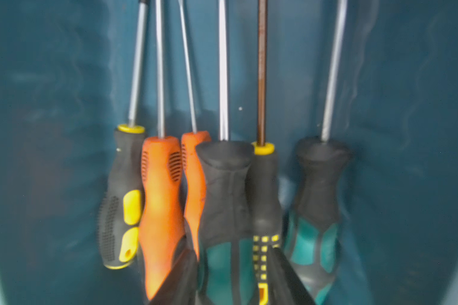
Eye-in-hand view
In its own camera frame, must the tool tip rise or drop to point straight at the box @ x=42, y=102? Up.
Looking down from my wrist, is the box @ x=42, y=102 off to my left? Yes.
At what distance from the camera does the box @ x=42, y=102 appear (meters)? 0.082 meters.
